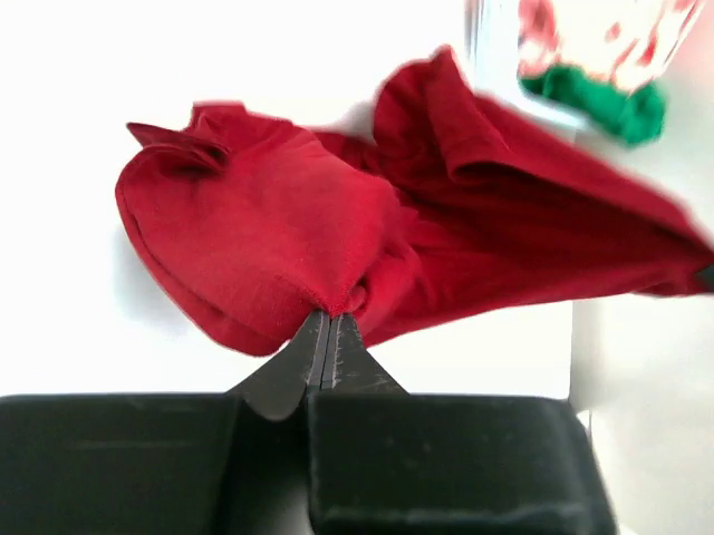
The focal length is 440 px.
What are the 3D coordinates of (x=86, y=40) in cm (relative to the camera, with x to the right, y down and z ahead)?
(-23.0, -20.3, 38.0)

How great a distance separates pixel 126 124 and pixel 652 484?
0.92 m

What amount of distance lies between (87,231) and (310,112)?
263mm

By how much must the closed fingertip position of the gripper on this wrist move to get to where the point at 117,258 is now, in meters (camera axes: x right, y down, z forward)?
(-0.208, -0.029, 0.253)

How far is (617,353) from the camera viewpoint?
2.514 feet

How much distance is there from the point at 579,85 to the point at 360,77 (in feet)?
0.95

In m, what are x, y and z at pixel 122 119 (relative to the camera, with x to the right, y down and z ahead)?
(-0.207, -0.139, 0.398)

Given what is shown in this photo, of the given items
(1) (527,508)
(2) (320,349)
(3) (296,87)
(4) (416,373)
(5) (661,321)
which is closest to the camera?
(1) (527,508)

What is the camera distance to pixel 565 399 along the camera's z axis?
30.89 inches

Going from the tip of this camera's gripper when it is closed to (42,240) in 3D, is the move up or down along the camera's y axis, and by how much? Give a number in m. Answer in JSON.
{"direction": "up", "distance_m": 0.044}

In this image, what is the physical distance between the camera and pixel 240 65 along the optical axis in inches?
17.77

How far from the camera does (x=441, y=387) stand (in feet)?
2.05

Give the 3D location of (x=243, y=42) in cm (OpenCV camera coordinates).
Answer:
(-10.9, -23.8, 45.1)

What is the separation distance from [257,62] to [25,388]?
37.9 cm

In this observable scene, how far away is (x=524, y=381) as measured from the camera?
724 millimetres

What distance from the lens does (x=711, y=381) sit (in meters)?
0.65

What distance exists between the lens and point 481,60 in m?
0.60

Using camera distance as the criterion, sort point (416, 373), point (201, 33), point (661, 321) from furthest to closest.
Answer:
point (661, 321) > point (416, 373) > point (201, 33)

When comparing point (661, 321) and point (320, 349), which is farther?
point (661, 321)

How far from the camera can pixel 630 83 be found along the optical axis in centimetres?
64.4

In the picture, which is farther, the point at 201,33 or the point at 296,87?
the point at 296,87

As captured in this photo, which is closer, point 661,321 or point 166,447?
point 166,447

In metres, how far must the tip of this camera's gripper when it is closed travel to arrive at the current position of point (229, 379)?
0.35

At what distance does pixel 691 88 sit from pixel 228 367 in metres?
0.76

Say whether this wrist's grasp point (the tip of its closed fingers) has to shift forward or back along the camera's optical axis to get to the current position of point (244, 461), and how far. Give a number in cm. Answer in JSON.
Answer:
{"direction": "back", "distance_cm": 10.5}

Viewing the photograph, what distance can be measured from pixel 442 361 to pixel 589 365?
0.36 meters

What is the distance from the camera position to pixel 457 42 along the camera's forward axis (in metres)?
0.61
